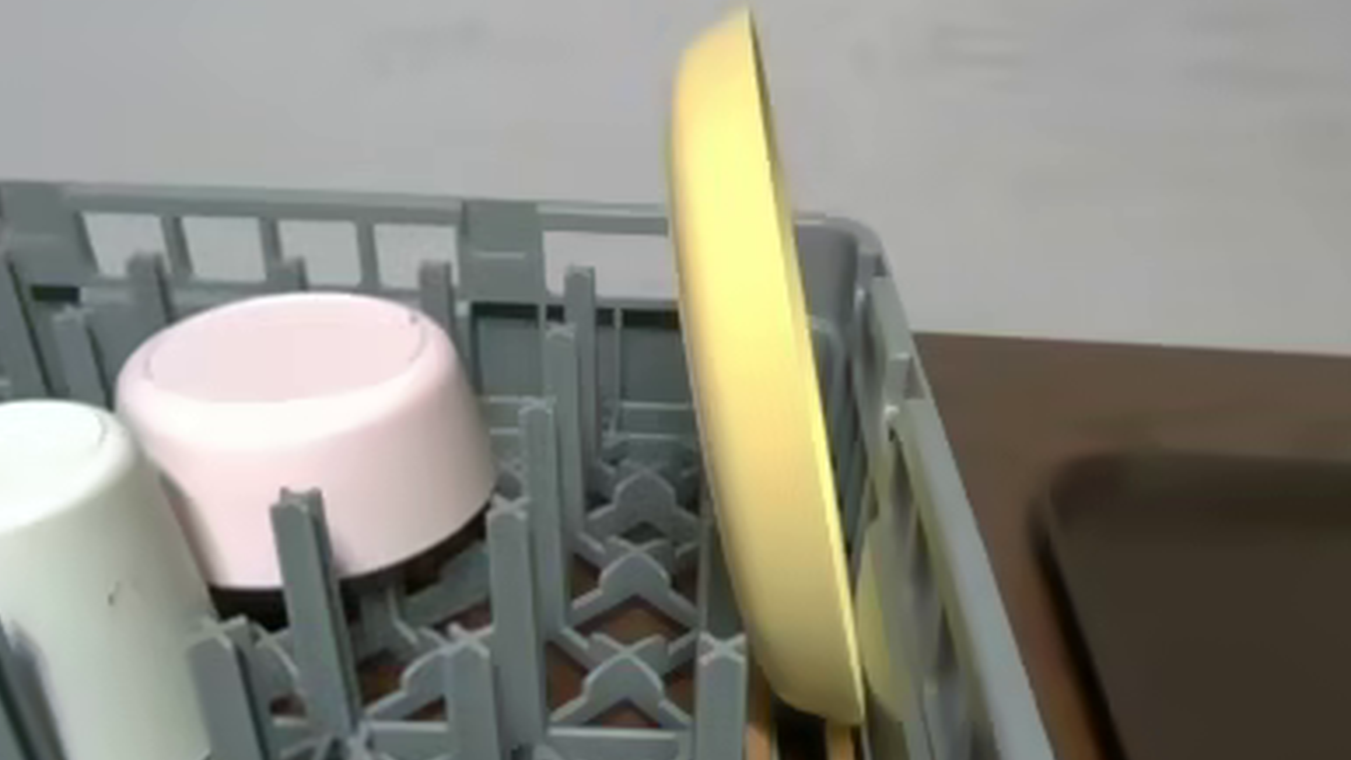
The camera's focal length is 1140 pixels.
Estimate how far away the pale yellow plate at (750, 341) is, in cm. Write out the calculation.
Physical size ≈ 2.8 cm
Edge pixels: (695, 384), (812, 365)
Apparent size = √((812 − 695)² + (384 − 365)²) = 119 px
Depth = focal length × physical size ÷ apparent size = 1140 × 2.8 ÷ 119 = 26.8 cm
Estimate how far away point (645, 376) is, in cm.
51.3
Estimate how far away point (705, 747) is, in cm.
28.5
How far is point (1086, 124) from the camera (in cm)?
56.0
